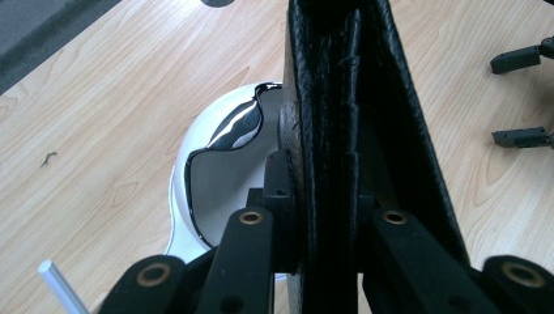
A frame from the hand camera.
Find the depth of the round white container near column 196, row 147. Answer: 169mm
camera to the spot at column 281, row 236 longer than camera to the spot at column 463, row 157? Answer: No
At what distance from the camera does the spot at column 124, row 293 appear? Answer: 53mm
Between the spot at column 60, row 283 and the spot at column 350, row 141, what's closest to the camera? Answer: The spot at column 350, row 141
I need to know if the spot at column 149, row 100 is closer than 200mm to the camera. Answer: No
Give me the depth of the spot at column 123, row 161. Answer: 283mm
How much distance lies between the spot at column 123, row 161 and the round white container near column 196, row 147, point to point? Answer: 156mm
